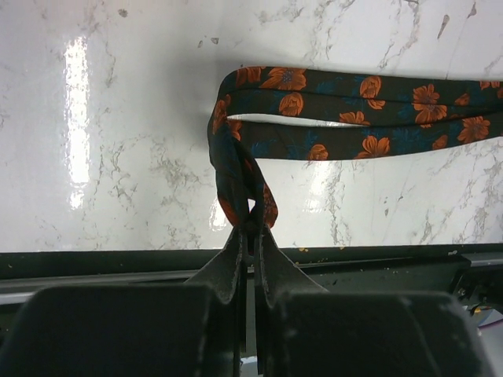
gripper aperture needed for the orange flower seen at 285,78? Roughly 0.017 m
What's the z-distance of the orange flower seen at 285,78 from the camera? Roughly 0.255 m
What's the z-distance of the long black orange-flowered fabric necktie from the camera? Roughly 0.309 m
